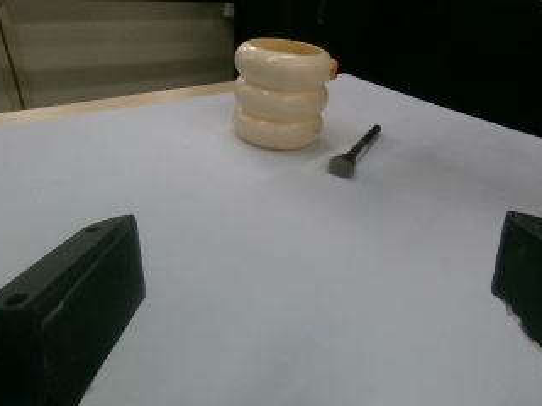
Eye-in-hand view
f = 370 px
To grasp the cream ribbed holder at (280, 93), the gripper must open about 10 centimeters.
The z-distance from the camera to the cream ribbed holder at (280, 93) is 36 centimeters.
